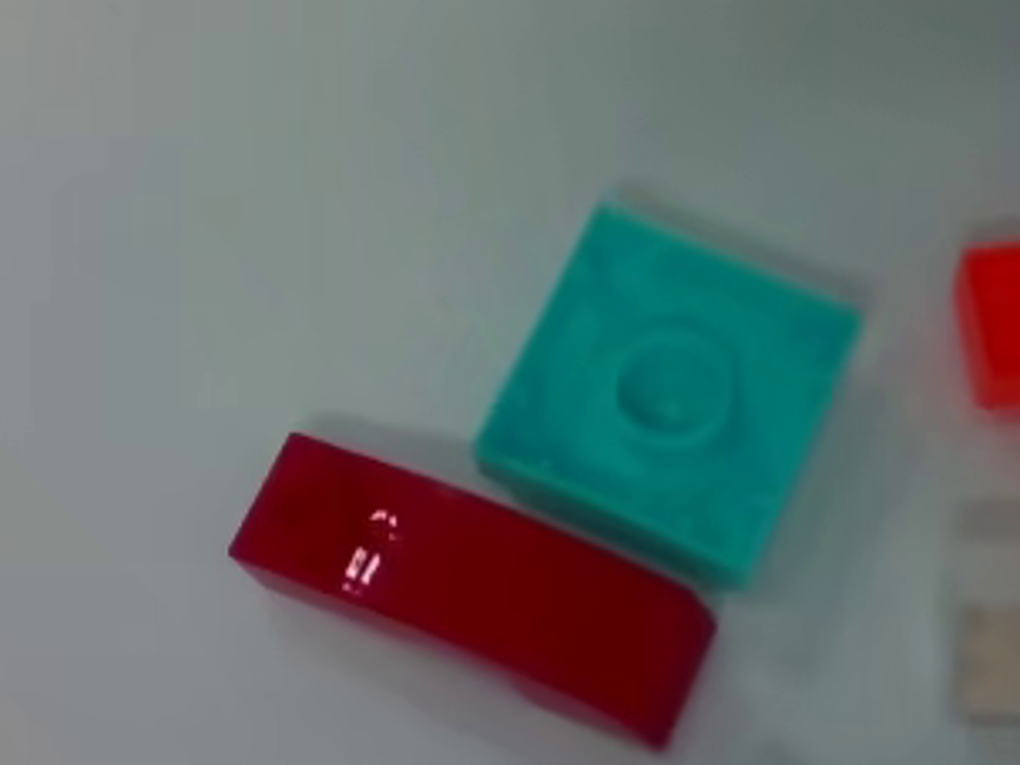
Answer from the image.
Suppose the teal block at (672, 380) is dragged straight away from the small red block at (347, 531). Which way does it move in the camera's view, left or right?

right

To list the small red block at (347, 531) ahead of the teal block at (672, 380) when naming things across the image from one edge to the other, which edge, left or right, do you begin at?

left

